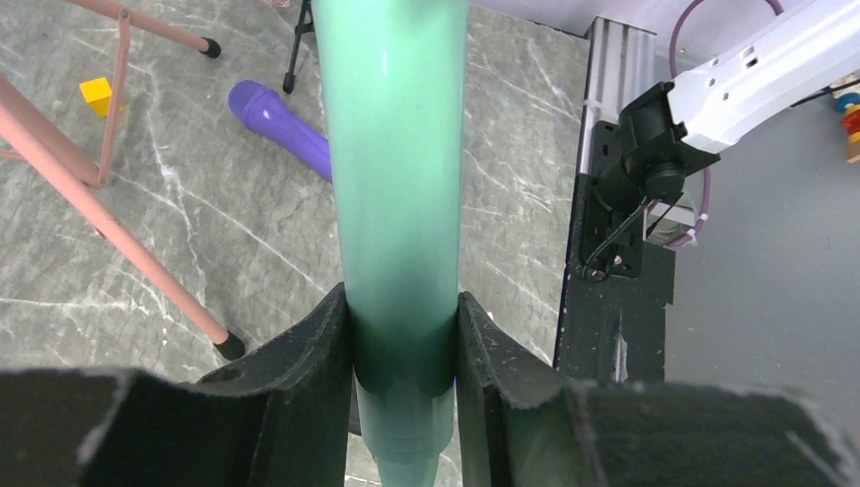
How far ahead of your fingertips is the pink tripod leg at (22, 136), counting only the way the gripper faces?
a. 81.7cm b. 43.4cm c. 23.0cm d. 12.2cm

d. 12.2cm

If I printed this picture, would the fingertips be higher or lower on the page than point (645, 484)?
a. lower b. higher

b. higher

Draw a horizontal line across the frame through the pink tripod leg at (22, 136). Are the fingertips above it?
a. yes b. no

b. no

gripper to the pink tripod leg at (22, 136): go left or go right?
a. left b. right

a. left

